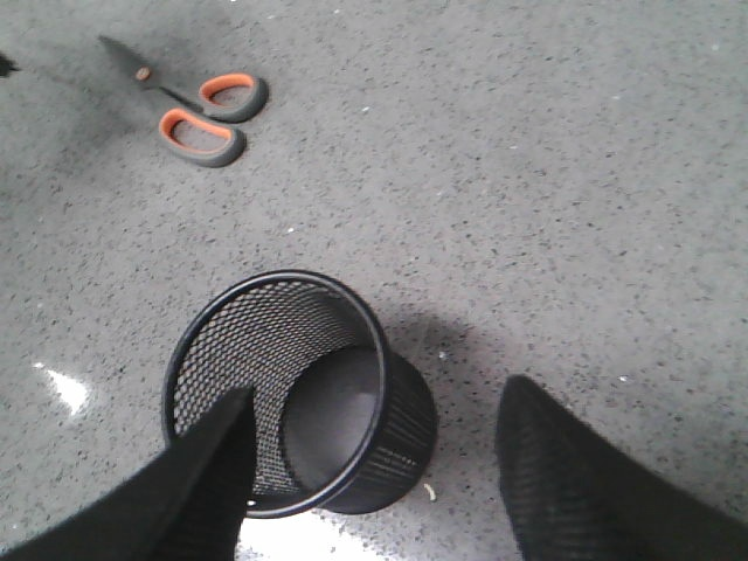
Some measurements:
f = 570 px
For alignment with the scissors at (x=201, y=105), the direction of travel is left.
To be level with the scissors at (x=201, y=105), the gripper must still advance 0.334 m.
